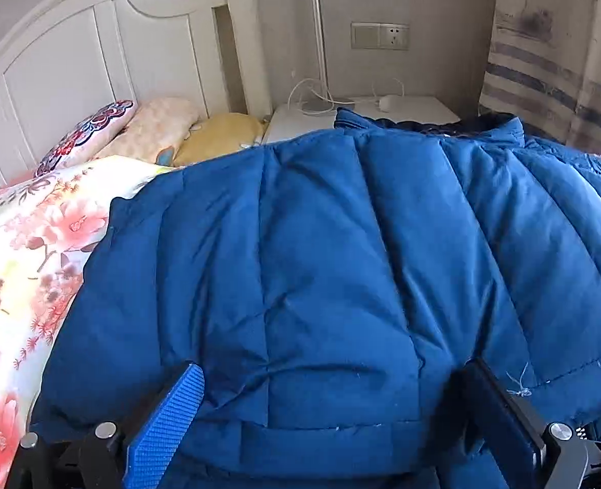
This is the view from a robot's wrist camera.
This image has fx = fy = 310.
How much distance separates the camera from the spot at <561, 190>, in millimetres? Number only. 132
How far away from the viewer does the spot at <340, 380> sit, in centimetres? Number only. 9.1
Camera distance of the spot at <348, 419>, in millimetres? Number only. 85
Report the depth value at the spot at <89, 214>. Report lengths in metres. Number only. 0.276
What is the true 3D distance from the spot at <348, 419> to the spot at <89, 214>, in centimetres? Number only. 31.6
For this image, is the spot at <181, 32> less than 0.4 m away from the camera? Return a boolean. false
